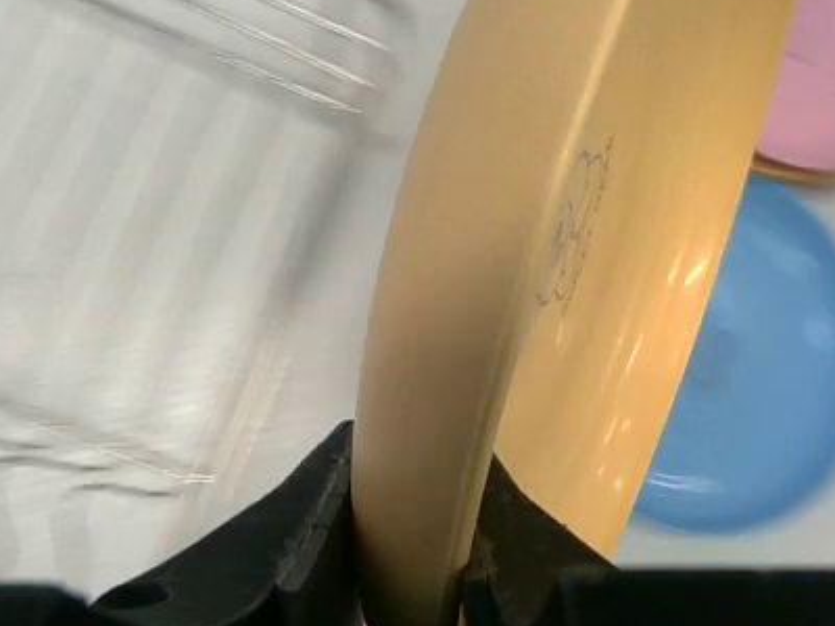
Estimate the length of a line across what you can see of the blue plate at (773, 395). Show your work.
Real span ≈ 17.4 cm
Opposite edges: (724, 533), (828, 234)
Span in the image = √((828 - 724)² + (533 - 234)²) = 317 px
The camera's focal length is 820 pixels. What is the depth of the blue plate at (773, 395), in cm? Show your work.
Depth = focal length × real span / span in the image = 820 × 17.4 / 317 = 45.0 cm
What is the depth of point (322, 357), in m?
0.41
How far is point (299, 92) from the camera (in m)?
0.43
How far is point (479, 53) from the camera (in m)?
0.09
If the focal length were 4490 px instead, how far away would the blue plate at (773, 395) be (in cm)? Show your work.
Depth = focal length × real span / span in the image = 4490 × 17.4 / 317 = 246.5 cm
